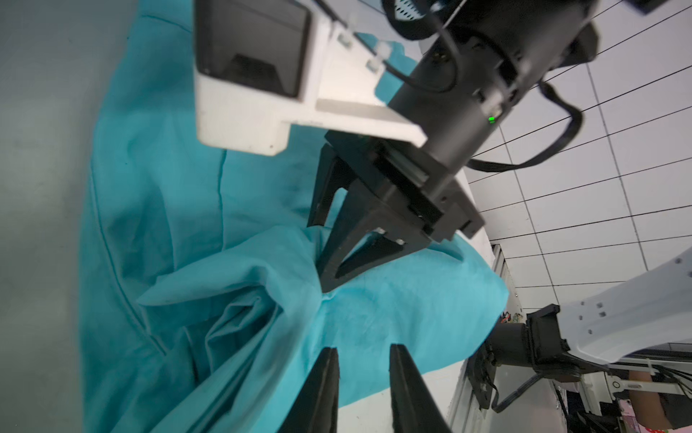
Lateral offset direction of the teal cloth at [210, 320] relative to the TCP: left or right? left
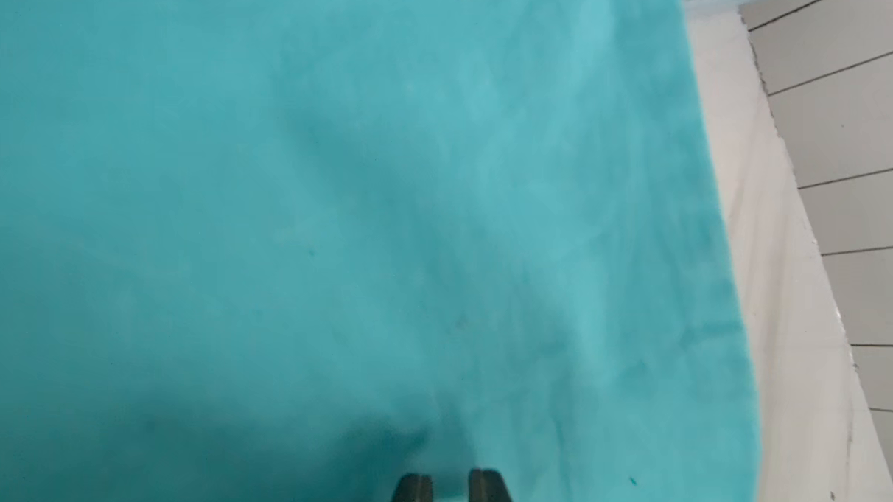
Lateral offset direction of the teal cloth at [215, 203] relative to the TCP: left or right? left
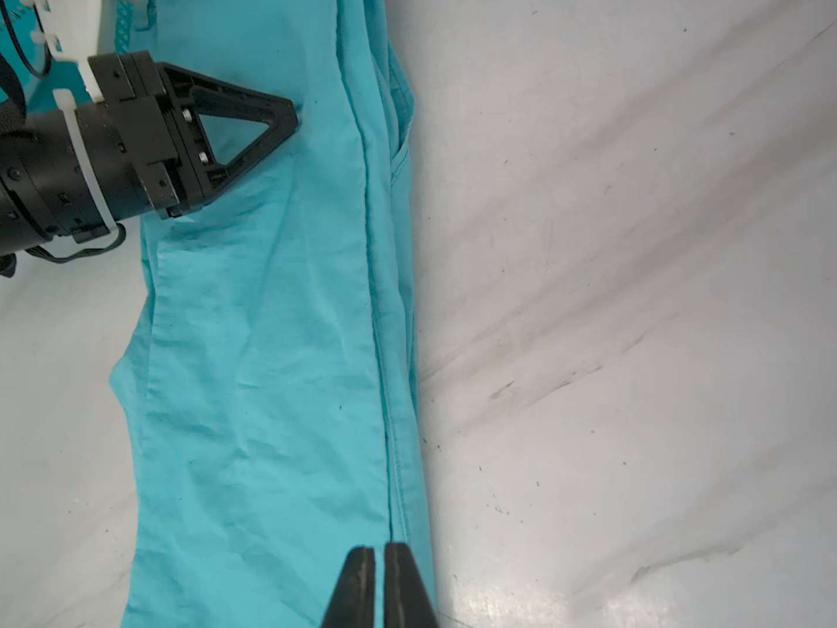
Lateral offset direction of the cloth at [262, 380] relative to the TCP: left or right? left
